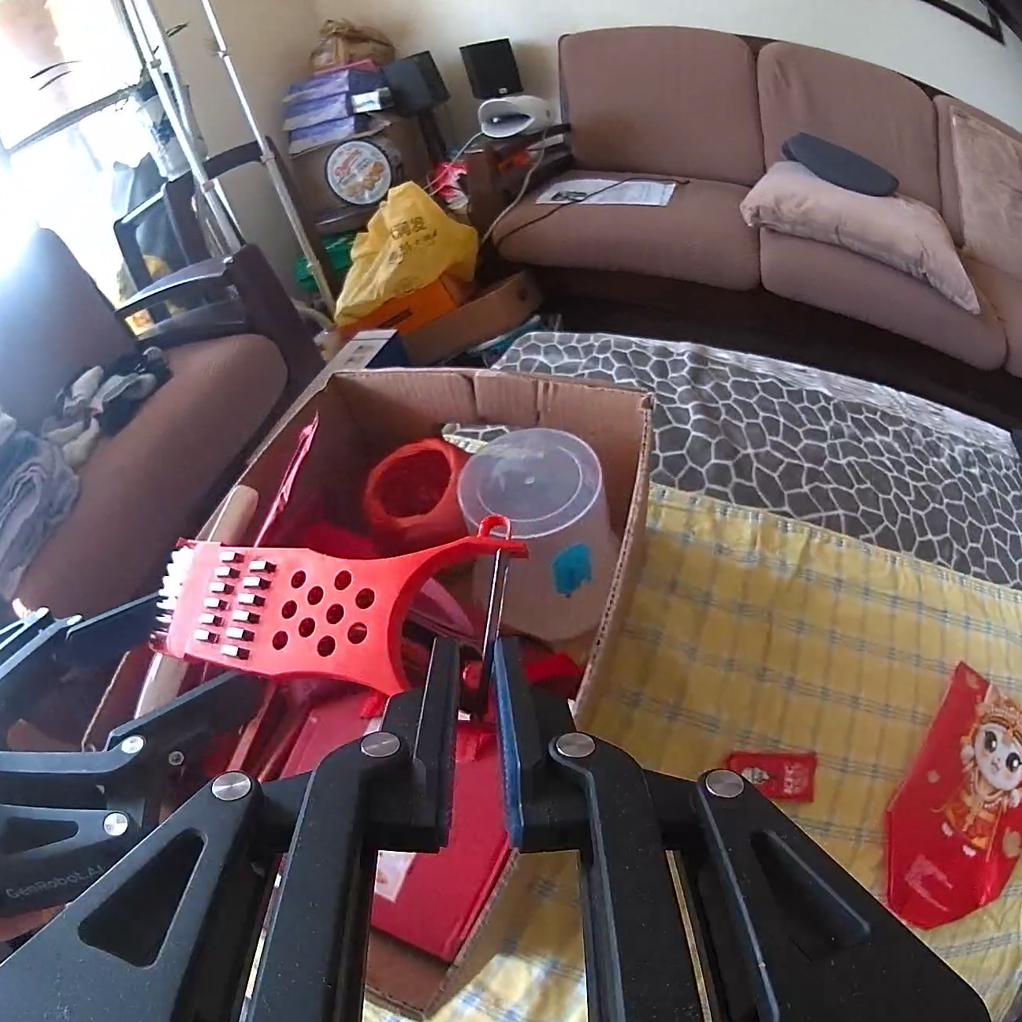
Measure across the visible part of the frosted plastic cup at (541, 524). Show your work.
Real size ~ 14.4 cm
Endpoints: (513, 431), (576, 636)
Size in pixels = sqrt((576 - 513)**2 + (636 - 431)**2) = 214 px
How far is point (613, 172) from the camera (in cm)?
106.7
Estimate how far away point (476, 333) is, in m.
1.020
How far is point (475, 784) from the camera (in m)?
0.195
